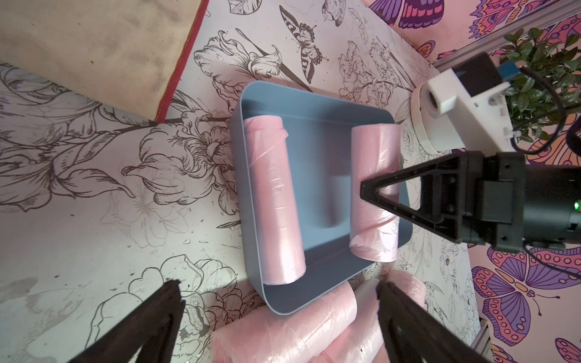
Is the pink roll near x=283, y=266 on the gripper's line, within 2 centimeters?
Answer:
No
The pink roll near x=283, y=266: still ahead of the fingertips after they advance 3 centimeters in the direction they face?
Answer:
Yes
